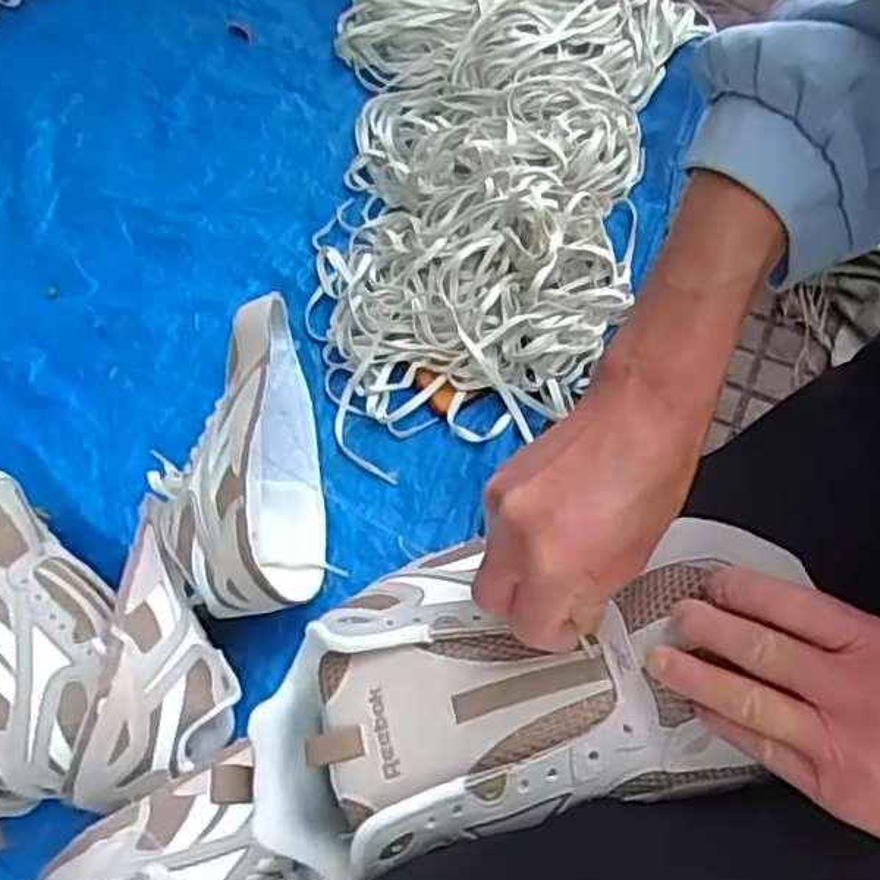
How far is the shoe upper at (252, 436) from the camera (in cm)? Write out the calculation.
Edges: (237, 309), (272, 614)
Real size ≈ 25.1 cm
Size in pixels = √((272 − 237)² + (614 − 309)²) = 307 px
Focal length ≈ 860 px
Distance = focal length × real size / size in pixels = 860 × 25.1 / 307 = 70.3 cm
